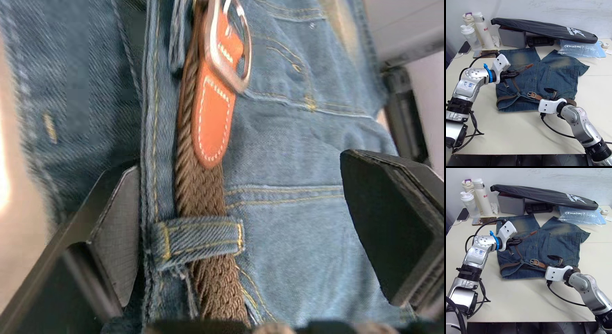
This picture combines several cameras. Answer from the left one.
(1) What's the depth to point [144, 283], in centimeters? Don't use digits.
Solution: Eight centimetres
(2) Compute the norm of the vector from the buckle @ [211, 40] to point [183, 216]. Answer in centimeters. Don't use digits.
Solution: Six centimetres
(3) I'm wondering how far point [191, 124] is from point [144, 283]. Answer in centimeters. Don't use digits.
Solution: Five centimetres
(4) Estimate how far from the lens point [259, 177] is. Answer in centimeters. Don't use digits.
Solution: Fourteen centimetres
